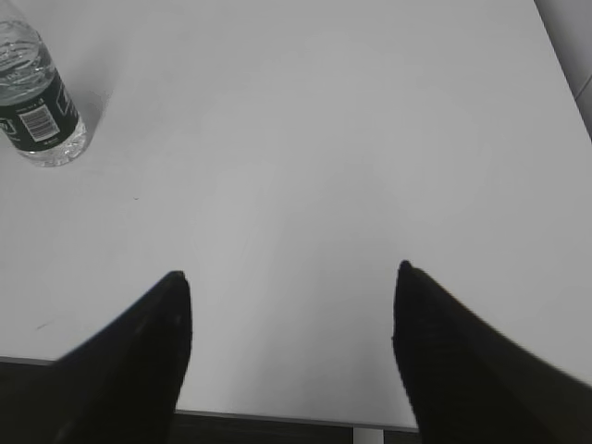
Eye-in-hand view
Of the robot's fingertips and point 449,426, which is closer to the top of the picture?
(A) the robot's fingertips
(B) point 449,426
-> (A)
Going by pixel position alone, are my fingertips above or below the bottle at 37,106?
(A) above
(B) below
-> (B)
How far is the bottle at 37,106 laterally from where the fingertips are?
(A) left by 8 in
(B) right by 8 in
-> (A)
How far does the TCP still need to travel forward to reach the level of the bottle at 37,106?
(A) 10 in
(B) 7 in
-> (A)
